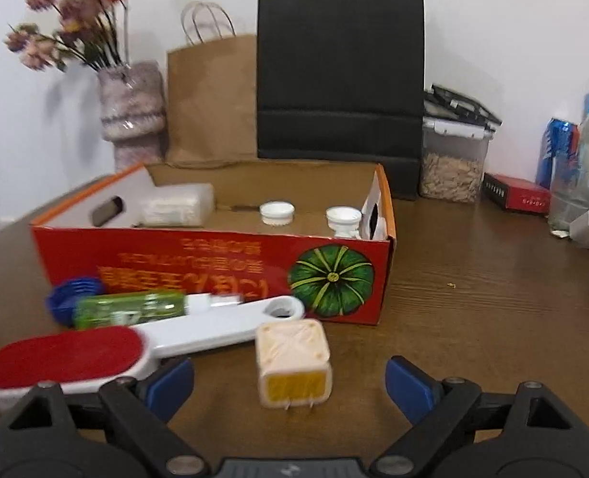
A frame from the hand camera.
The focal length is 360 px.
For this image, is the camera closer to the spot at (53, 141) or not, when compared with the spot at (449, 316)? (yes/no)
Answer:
no
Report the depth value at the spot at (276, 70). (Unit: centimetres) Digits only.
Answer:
51.4
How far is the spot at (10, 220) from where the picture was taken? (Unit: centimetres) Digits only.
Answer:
100.6
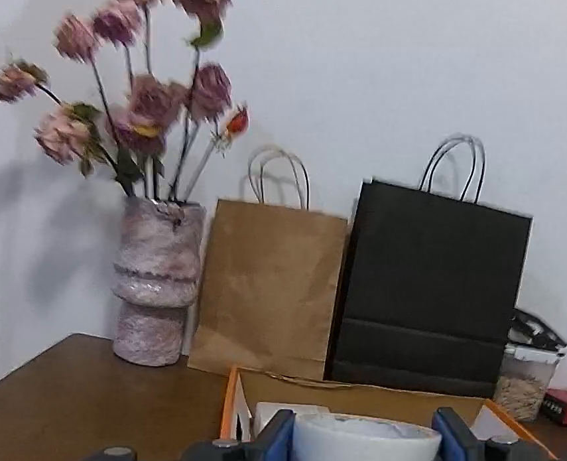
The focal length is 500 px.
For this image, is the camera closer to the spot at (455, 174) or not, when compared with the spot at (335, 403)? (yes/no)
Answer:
no
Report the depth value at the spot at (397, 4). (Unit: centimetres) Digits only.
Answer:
78.1
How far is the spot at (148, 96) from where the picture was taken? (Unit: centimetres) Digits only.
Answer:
58.4
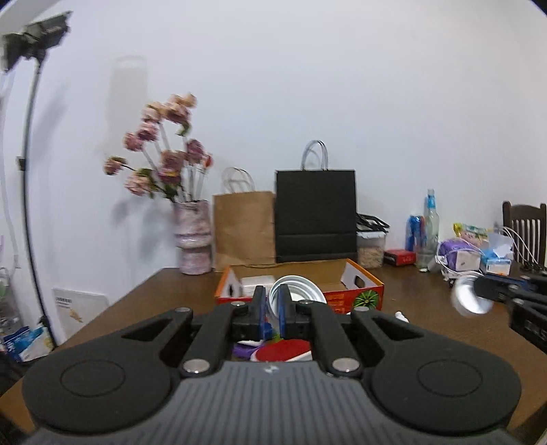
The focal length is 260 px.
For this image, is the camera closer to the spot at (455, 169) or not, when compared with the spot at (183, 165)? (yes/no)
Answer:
no
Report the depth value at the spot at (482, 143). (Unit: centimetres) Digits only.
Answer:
83.2
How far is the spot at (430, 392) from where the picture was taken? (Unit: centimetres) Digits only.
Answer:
4.2
